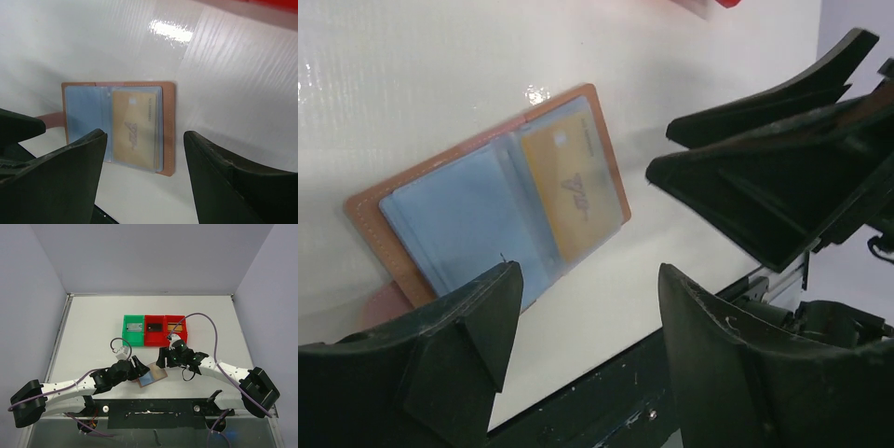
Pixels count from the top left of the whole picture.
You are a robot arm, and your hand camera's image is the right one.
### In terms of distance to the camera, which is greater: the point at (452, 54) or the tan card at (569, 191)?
tan card at (569, 191)

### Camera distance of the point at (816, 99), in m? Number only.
0.210

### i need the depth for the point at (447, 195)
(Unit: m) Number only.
0.179

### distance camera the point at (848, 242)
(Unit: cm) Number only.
63.2

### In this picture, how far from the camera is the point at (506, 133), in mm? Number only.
201

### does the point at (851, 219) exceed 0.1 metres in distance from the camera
Yes.

